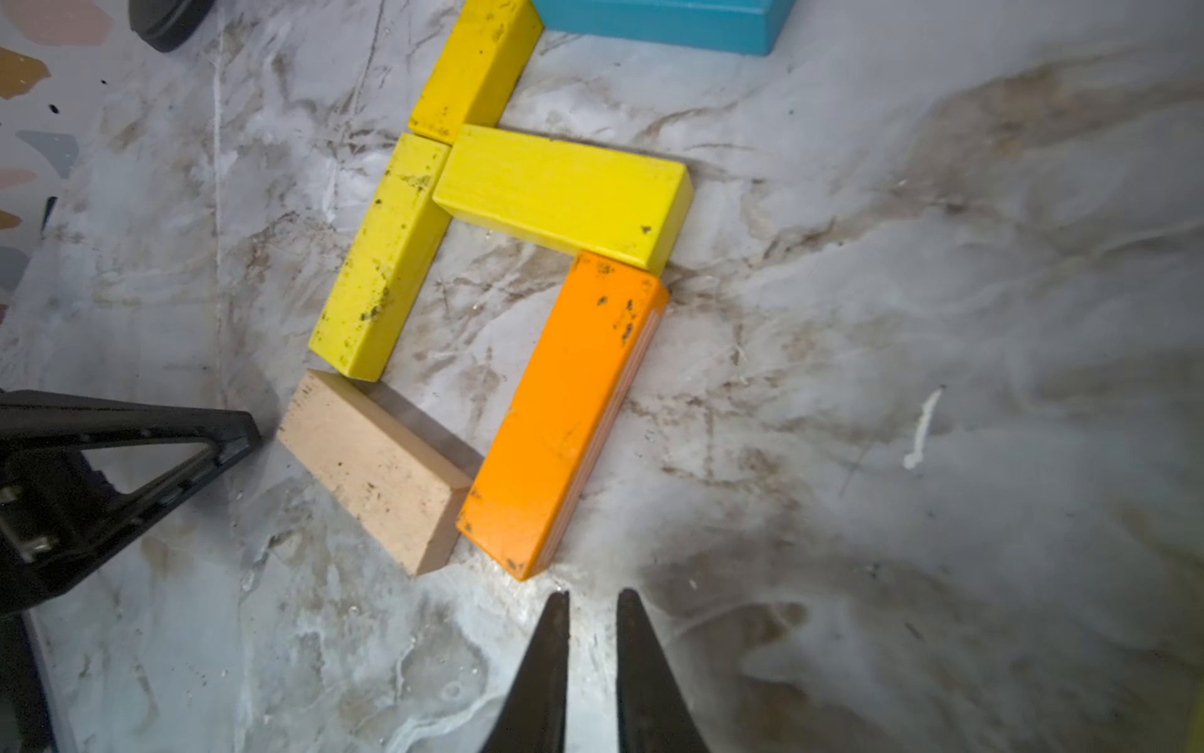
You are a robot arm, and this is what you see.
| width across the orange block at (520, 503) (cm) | 2.9 |
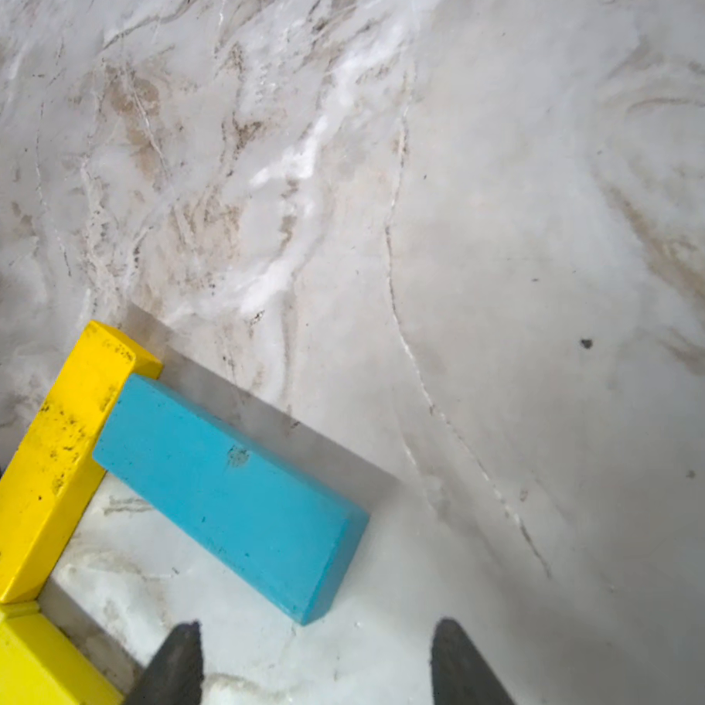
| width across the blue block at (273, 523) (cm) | 3.0 |
